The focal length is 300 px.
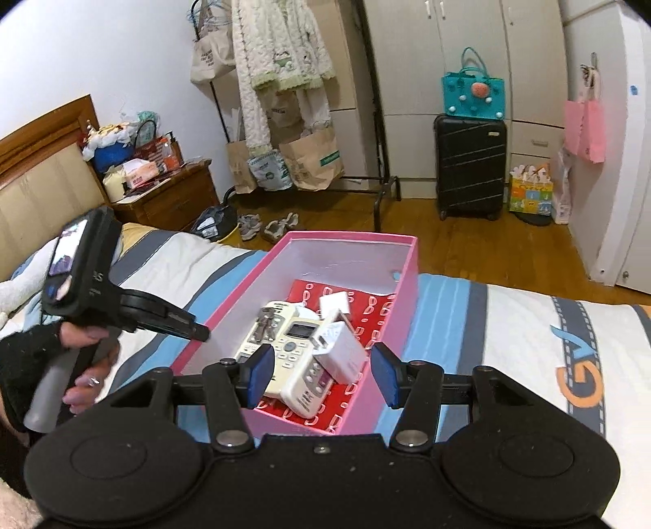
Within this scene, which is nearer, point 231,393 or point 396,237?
point 231,393

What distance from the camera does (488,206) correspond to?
4.365ft

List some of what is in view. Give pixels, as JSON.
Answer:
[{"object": "sheet", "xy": [580, 366]}]

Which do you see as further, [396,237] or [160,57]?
[160,57]

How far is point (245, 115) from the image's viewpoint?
3.855ft

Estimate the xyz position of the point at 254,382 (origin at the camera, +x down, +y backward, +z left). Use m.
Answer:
(0.034, -0.099, 0.023)

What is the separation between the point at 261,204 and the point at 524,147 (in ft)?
5.324

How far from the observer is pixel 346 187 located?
1.789 m

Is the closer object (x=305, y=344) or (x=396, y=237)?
(x=305, y=344)

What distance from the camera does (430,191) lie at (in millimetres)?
1591

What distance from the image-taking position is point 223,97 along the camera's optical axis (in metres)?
1.503

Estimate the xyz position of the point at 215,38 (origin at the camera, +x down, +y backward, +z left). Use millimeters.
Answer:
(-1275, -1138, 563)

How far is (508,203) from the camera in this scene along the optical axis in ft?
4.609

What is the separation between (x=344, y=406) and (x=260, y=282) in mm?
210

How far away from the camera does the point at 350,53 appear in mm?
1281

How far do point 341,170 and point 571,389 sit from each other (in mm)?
1555

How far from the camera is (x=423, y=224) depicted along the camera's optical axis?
1446 mm

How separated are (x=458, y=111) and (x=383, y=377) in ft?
4.667
